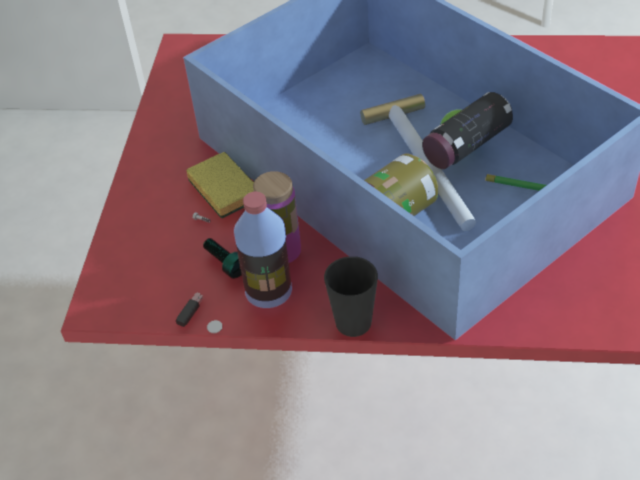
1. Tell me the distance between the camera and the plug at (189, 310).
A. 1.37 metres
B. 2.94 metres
A. 1.37 metres
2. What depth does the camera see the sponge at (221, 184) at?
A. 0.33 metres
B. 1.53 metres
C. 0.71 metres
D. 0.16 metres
B. 1.53 metres
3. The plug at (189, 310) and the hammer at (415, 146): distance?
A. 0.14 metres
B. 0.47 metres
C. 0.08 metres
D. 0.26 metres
B. 0.47 metres
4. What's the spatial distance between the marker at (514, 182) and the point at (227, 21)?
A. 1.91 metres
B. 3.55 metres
A. 1.91 metres
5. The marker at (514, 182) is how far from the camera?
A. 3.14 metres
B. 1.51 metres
B. 1.51 metres
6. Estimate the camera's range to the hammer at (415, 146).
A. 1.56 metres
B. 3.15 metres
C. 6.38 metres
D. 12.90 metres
A. 1.56 metres
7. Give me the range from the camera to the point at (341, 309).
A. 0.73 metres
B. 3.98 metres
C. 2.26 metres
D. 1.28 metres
D. 1.28 metres
